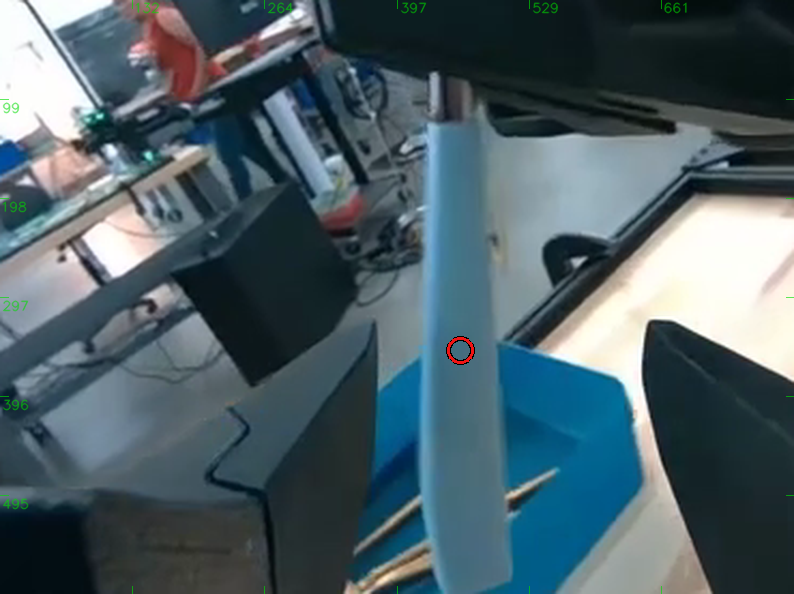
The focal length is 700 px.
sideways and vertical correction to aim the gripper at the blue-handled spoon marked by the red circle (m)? left 0.009 m, down 0.002 m
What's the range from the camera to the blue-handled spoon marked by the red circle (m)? 0.112 m
